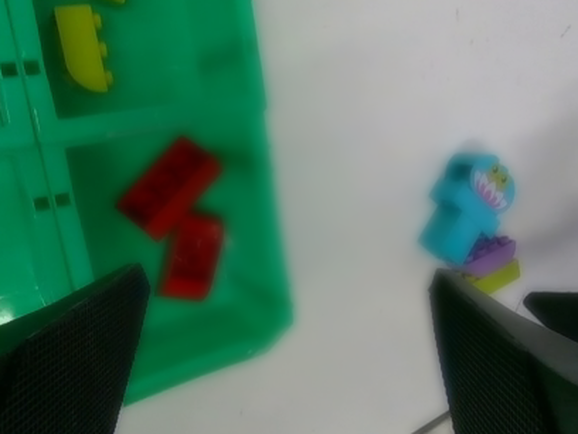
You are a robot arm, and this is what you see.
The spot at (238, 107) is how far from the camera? 30.3 centimeters
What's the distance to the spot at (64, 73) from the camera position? 31.0 centimeters
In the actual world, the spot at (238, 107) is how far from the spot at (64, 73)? 10.0 centimeters
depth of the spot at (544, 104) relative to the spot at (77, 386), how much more 43.6 centimeters
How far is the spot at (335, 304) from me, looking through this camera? 46.2 centimeters
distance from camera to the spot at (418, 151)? 47.7 centimeters
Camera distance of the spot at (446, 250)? 47.0 centimeters
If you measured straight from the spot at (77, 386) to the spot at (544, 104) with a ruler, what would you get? 54.8 centimeters
